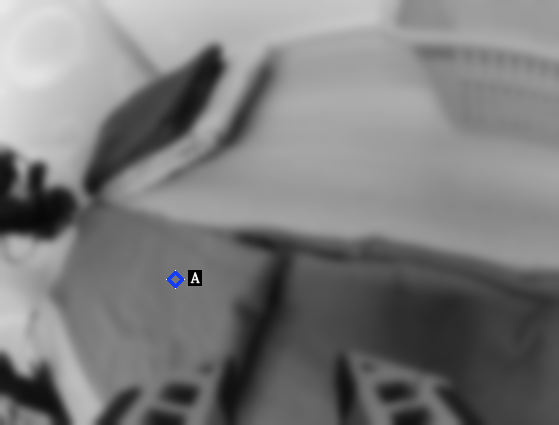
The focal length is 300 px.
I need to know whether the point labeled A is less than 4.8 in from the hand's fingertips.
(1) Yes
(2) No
2
